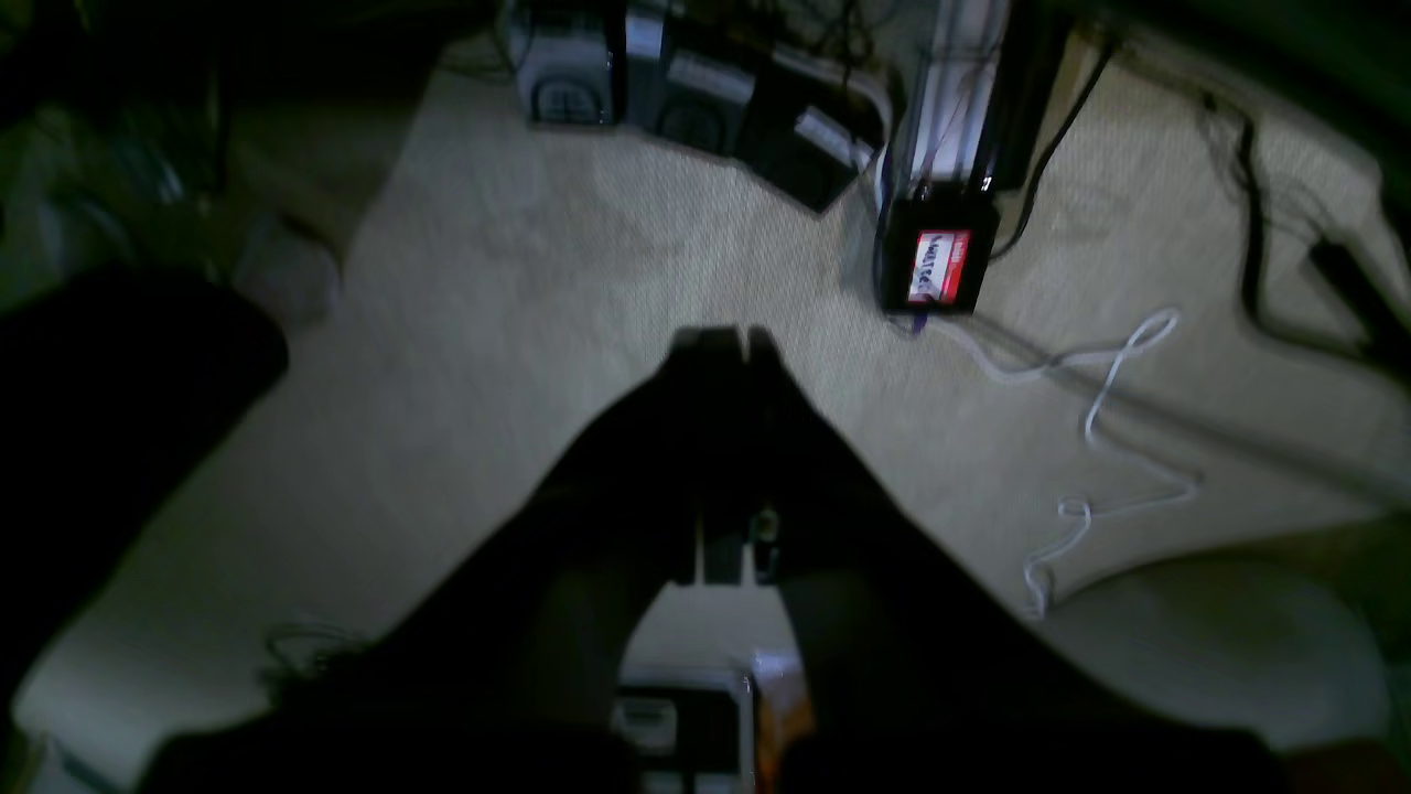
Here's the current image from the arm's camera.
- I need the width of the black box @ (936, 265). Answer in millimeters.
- 106 mm.
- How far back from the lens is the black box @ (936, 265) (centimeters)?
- 62.6 cm.
